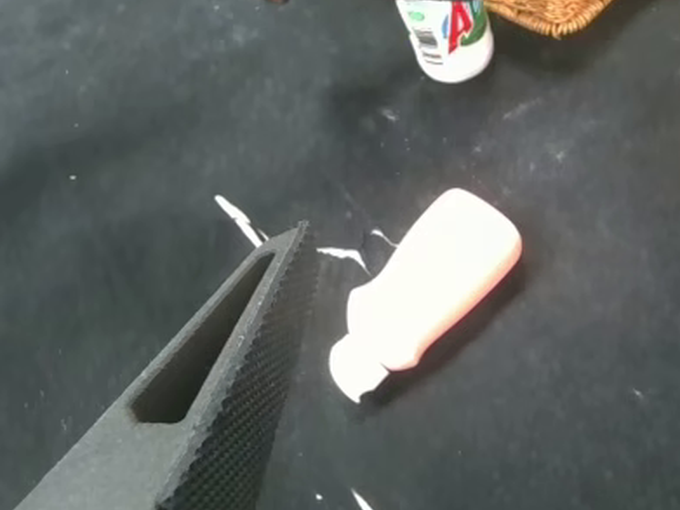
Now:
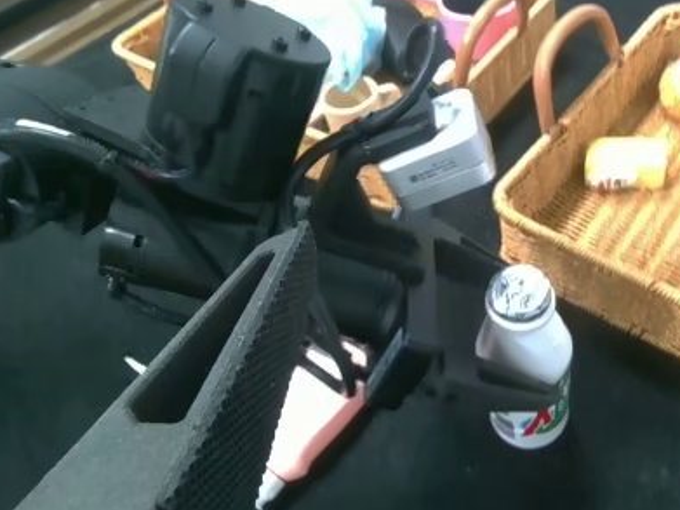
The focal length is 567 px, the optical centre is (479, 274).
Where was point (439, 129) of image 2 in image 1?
out of view
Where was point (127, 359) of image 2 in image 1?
[218, 198]
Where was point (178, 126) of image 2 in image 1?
out of view
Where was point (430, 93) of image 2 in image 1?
out of view
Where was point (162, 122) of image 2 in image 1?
out of view
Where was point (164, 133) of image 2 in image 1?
out of view
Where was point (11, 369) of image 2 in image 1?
[102, 195]
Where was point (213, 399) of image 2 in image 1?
on the gripper
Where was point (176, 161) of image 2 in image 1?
out of view
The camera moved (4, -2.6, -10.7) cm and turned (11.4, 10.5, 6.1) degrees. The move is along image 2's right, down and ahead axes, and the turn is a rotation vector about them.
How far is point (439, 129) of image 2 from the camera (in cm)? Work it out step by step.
In image 1: out of view, so can't triangulate
Estimated depth ≈ 22.0 cm
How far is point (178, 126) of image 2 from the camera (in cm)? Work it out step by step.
In image 1: out of view, so can't triangulate
Estimated depth ≈ 20.3 cm
